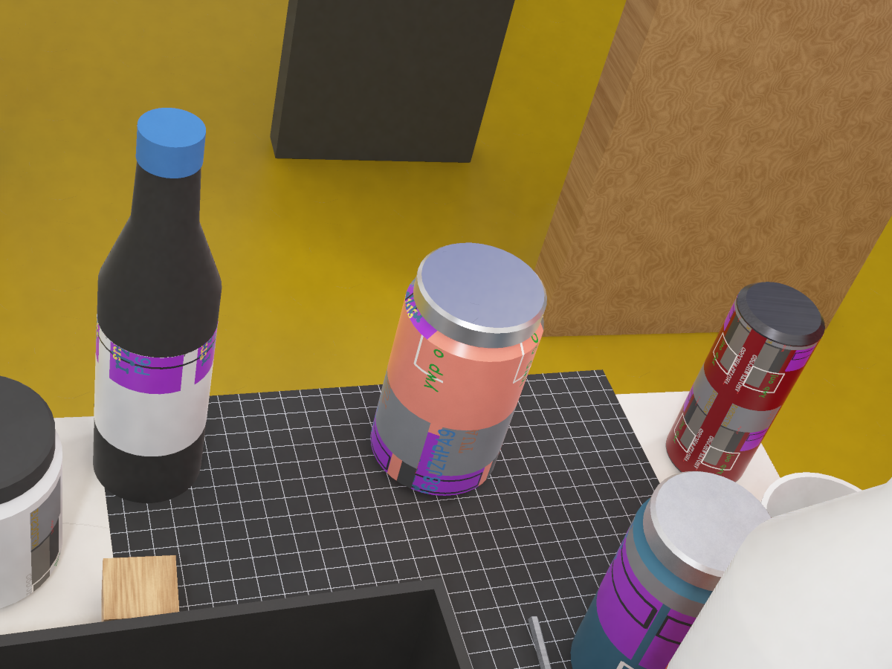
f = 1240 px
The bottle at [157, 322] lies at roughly 59 centimetres from the camera.
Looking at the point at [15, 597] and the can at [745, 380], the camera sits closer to the point at [15, 597].
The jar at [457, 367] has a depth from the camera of 66 centimetres.
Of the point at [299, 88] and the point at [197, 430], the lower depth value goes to the point at [197, 430].
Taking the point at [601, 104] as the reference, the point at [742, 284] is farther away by 29 centimetres.
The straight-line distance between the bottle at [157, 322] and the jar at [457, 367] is 16 centimetres.
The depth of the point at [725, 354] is 73 centimetres.
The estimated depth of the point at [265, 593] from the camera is 66 centimetres.
